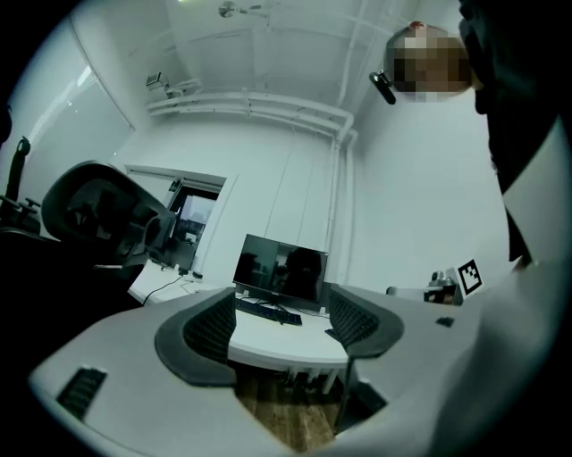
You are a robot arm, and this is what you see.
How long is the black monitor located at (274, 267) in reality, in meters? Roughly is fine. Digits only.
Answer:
0.61
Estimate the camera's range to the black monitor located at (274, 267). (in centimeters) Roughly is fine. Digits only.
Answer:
91
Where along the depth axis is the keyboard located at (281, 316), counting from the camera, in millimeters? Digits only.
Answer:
675
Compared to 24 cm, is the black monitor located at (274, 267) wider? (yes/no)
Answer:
Yes
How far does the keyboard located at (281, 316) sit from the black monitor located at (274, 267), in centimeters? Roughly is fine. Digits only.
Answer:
33
